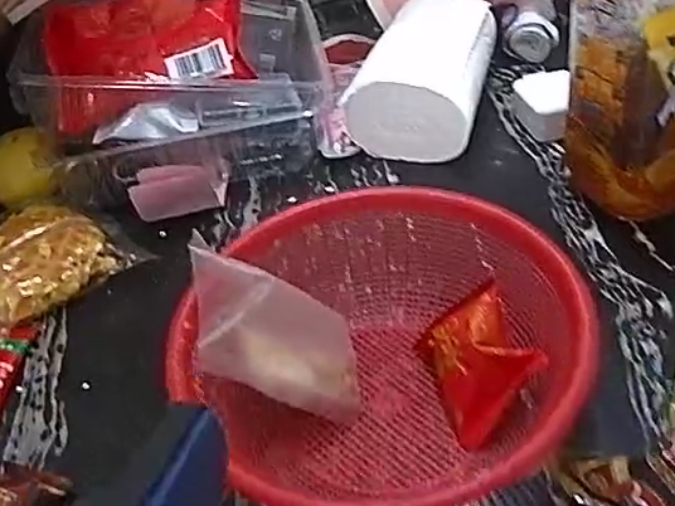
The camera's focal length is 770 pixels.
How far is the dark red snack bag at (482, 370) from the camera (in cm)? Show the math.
Physical size ≈ 5.2 cm
Opposite edges: (444, 314), (508, 409)
Size in pixels = sqrt((508 - 444)^2 + (409 - 314)^2) = 115 px
Distance = focal length * physical size / size in pixels = 770 * 5.2 / 115 = 34.8 cm
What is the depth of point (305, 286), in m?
0.378
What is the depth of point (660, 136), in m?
0.396
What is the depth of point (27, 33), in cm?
43.5
